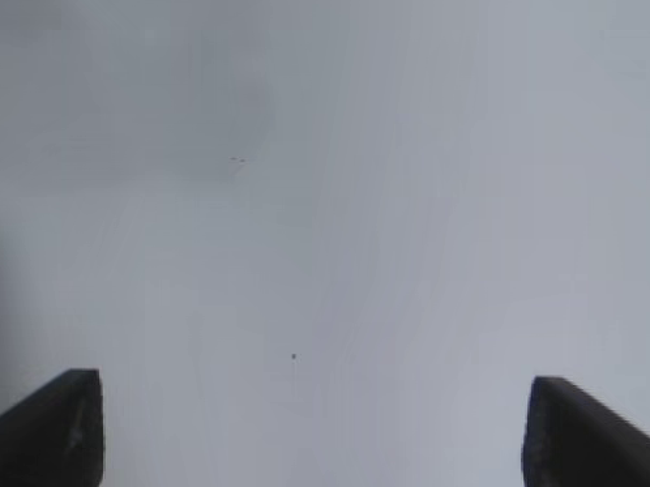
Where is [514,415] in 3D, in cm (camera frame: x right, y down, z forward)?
(8.7, 7.9, 30.9)

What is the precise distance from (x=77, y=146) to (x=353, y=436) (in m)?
0.182

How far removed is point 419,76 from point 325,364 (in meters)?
0.139

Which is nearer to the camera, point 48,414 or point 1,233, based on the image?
point 48,414

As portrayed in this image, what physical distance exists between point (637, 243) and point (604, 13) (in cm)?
10.6

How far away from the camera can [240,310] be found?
12.03 inches

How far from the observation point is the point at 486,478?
0.309 m

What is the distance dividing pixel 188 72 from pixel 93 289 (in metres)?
0.108

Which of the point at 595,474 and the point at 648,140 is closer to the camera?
the point at 595,474

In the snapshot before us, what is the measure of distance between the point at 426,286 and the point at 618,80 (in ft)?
0.422

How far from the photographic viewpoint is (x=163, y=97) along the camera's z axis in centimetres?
30.4

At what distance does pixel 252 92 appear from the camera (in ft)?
1.002

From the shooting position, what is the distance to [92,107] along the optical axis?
303mm

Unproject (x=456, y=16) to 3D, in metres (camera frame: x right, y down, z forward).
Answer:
(0.060, -0.104, 0.308)

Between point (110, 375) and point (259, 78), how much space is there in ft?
0.495

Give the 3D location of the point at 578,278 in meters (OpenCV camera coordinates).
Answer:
(0.117, 0.016, 0.312)

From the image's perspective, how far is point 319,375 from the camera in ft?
1.006

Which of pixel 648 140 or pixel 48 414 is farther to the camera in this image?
pixel 648 140

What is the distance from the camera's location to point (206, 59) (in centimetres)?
30.5

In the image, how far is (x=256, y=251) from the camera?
0.306m

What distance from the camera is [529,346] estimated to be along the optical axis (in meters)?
0.310
